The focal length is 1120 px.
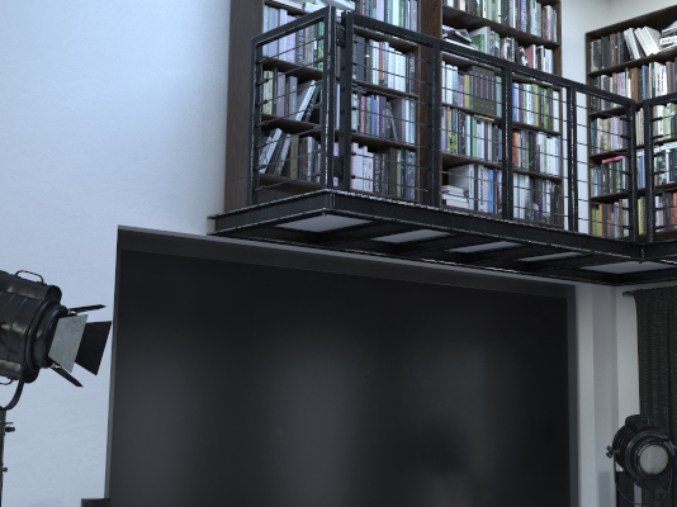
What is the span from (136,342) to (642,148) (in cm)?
351

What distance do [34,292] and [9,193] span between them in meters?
0.90

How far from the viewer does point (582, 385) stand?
7287 millimetres

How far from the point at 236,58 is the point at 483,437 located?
271 centimetres

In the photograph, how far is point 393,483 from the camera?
246 inches

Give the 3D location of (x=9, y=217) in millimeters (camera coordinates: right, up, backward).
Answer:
(-1396, 156, -4953)

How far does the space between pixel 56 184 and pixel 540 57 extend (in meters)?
3.15

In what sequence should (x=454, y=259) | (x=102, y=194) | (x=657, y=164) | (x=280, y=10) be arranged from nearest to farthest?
(x=102, y=194)
(x=280, y=10)
(x=454, y=259)
(x=657, y=164)

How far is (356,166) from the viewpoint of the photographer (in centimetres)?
581

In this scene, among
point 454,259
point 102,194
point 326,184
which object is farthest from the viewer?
point 454,259

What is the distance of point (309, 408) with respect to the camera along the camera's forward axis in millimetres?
5955

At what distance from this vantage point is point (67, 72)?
5.18 metres

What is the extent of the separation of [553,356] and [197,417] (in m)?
2.63

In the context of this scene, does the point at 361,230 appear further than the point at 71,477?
Yes

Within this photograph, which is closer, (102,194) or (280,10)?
(102,194)

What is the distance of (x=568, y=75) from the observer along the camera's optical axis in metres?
7.38

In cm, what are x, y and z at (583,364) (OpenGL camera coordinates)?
(161, -73, -730)

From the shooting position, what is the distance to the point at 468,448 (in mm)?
6627

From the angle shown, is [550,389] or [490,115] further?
[550,389]

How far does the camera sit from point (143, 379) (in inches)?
212

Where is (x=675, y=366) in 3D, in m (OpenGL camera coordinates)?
(2.10, -0.71, -6.88)

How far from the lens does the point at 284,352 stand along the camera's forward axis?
589cm

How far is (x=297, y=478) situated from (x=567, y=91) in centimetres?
249
